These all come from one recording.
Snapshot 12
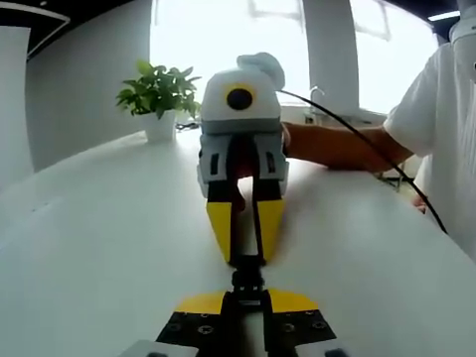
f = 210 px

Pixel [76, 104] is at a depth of one thousand seven hundred thirty-seven millimetres.
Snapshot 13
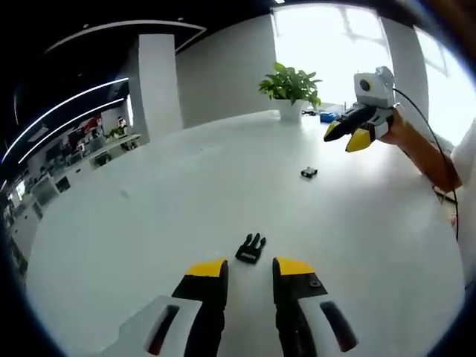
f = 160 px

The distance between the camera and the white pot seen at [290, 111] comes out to seven hundred sixty-four millimetres.
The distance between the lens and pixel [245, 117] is one thousand eighty-eight millimetres.
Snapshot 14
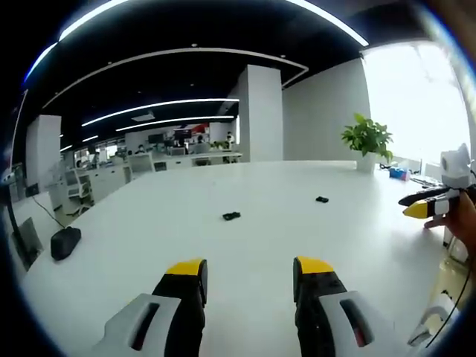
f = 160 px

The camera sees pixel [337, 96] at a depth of one thousand nine hundred fifteen millimetres.
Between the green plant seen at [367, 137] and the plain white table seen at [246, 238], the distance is nine hundred one millimetres.
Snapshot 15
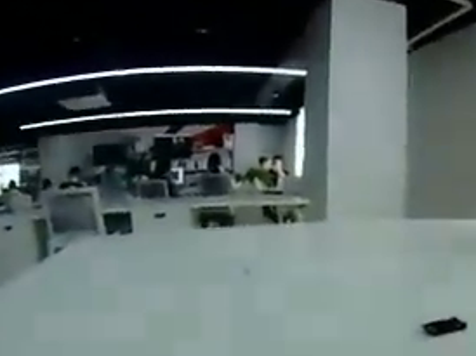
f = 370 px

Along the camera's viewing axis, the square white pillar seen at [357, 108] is two thousand seven hundred ninety-seven millimetres out.
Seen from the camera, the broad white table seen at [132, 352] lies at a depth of two hundred eighty-three millimetres.
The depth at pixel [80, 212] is two thousand three hundred six millimetres.
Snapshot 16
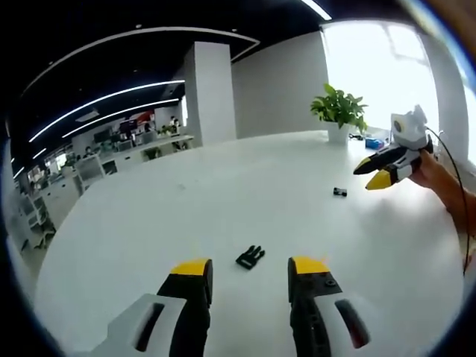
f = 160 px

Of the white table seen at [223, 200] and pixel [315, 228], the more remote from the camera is the white table seen at [223, 200].
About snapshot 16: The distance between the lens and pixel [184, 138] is two thousand four hundred forty-two millimetres.
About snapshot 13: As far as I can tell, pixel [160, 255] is one hundred thirty-five millimetres from the camera.
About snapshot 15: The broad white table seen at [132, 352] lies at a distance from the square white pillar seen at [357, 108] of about two thousand seven hundred ninety-eight millimetres.
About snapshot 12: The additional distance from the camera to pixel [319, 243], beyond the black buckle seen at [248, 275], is thirty-four millimetres.
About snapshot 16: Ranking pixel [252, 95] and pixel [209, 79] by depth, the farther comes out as pixel [252, 95].
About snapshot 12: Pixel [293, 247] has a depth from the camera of one hundred sixty-four millimetres.
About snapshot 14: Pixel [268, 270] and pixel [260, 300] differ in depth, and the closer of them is pixel [260, 300].
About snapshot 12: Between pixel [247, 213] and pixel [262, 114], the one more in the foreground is pixel [262, 114].
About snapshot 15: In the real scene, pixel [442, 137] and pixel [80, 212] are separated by two thousand eight hundred eighty-seven millimetres, point to point.
